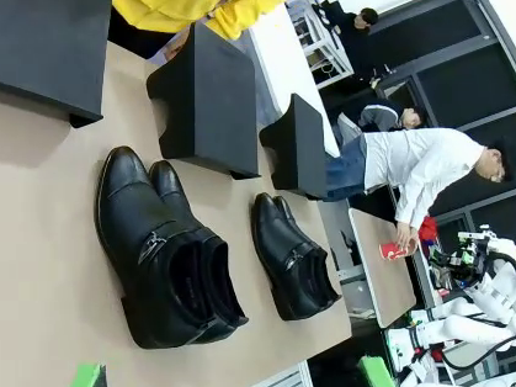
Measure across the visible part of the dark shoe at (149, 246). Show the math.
Actual size ≈ 11.0 cm
Opposite edges: (110, 260), (194, 231)
Apparent size = √((194 - 110)² + (260 - 231)²) = 89 px
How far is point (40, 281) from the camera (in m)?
0.447
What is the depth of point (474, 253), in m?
1.110
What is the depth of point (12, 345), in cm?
39.5
